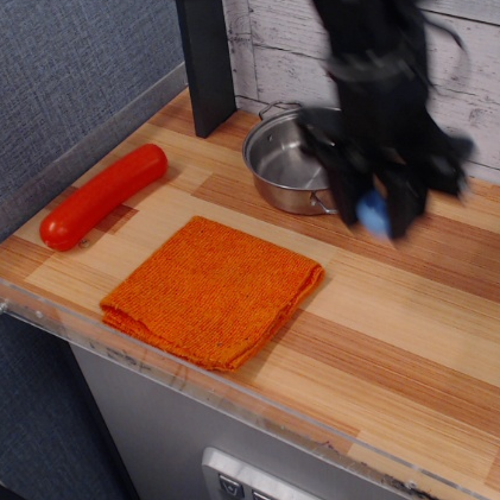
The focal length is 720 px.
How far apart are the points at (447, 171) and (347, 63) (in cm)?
7.5
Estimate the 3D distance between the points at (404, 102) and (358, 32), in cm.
5.0
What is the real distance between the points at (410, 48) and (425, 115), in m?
0.03
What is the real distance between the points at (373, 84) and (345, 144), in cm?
5.7
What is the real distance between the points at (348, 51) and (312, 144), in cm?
7.7
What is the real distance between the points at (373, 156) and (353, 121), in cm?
2.6
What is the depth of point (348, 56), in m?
0.32
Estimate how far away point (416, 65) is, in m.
0.35
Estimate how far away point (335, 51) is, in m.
0.32
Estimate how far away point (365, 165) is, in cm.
37.5
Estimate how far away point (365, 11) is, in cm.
30.3
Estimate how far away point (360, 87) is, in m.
0.33
